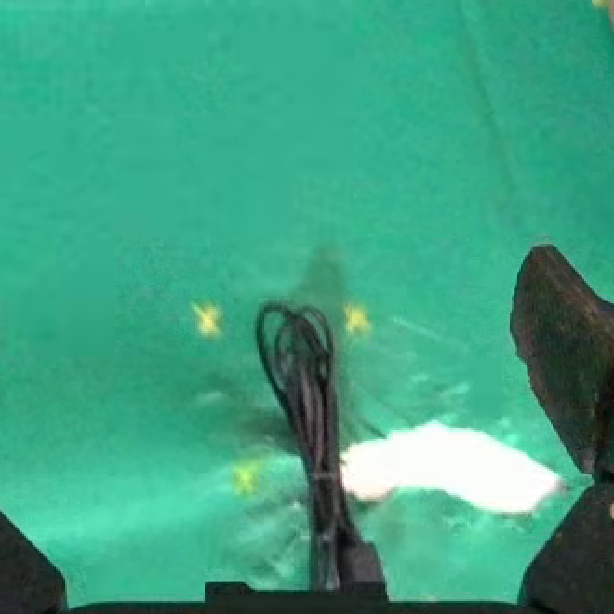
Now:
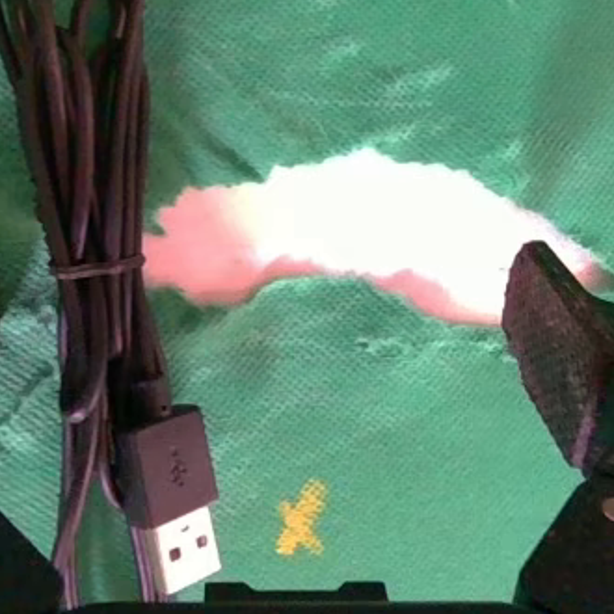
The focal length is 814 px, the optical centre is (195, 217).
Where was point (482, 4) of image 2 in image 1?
[479, 354]
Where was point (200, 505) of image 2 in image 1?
hidden
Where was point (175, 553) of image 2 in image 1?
out of view
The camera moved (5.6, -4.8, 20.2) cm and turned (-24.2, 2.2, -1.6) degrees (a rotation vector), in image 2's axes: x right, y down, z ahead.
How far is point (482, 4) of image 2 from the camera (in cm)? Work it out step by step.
In image 1: (479, 354)
Lens distortion: small
With the camera's turn undone = (479, 354) rotated by (24.2, -2.2, 1.6) degrees = (449, 12)
Parallax in x = 449 − 482 = -33 px
Pixels from centre = 449 − 195 = 254 px
Depth = (focal length × move right − pixels from centre × move ahead) / parallax = (814 × 5.6 − 254 × 20.2) / (-33) = (4558.4 − 5130.8) / (-33) = -572.4 / (-33) = 17.3 cm
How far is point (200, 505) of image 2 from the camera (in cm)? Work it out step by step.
In image 1: hidden, so can't triangulate
Depth ≈ 15.6 cm
